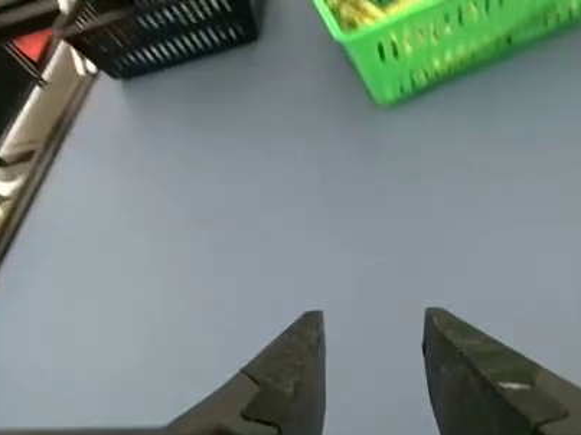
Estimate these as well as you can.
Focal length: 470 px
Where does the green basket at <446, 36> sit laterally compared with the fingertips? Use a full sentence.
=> The TCP must translate sideways to align with the green basket at <446, 36>, by 0.048 m right.
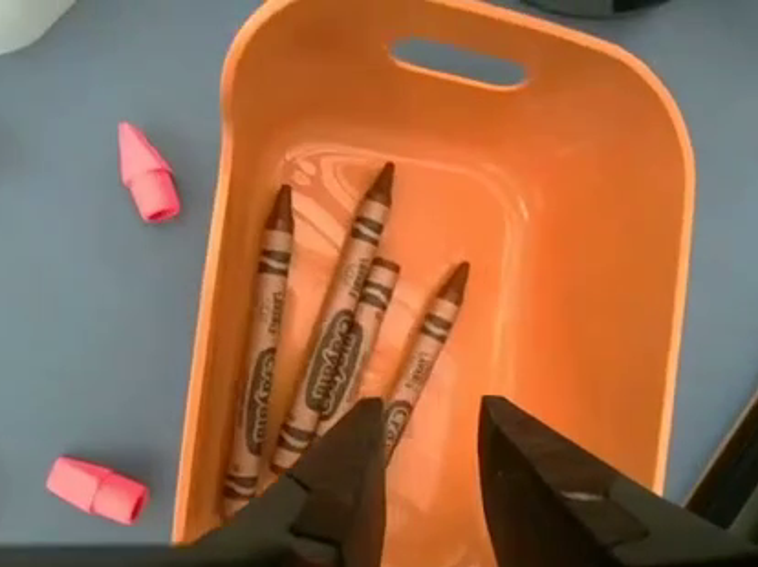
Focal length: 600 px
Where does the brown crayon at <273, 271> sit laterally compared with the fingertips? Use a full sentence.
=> The TCP must translate sideways to align with the brown crayon at <273, 271>, by 0.039 m left.
